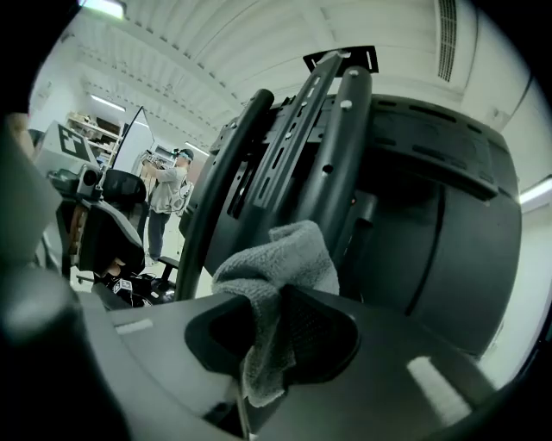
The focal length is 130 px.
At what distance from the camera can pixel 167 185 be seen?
130.3cm

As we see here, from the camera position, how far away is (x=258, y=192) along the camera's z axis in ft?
0.689

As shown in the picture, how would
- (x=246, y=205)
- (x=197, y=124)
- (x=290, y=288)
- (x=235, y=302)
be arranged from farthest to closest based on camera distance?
1. (x=197, y=124)
2. (x=246, y=205)
3. (x=290, y=288)
4. (x=235, y=302)

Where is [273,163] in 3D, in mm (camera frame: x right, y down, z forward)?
(-4, -94, 209)

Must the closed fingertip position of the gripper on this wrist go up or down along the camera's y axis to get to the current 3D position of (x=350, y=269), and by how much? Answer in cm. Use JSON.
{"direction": "down", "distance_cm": 2.5}

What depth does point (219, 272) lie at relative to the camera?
3.80 inches

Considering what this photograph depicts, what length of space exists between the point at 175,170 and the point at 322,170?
68.74 inches

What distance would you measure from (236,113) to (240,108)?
0.105 metres

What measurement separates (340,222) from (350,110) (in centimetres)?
12.5

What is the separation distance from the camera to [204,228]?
22.8 cm

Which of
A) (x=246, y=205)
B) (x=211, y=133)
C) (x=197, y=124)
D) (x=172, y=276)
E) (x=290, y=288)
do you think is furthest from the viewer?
(x=211, y=133)

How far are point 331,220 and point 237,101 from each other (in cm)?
273.1

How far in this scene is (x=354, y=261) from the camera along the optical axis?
18.0 centimetres

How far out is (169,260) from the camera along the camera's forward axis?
2.509ft

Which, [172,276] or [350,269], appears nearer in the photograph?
[350,269]

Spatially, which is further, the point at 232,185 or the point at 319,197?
the point at 232,185

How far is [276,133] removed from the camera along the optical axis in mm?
232

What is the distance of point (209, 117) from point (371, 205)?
3712mm

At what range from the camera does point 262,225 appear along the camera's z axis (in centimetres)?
26.2

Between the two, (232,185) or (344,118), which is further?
(232,185)

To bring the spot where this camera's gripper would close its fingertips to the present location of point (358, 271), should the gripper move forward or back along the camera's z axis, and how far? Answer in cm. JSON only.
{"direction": "forward", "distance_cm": 6.8}

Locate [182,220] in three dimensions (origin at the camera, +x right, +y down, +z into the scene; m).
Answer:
(-0.469, 0.009, 0.573)

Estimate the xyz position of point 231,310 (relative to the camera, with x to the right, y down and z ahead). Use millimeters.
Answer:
(-25, 51, 62)

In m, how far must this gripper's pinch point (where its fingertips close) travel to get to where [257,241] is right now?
0.156

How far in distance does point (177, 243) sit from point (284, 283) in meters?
3.181

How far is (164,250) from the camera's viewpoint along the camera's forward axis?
1.935m

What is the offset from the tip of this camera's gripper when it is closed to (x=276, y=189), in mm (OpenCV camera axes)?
(8, -97, 84)
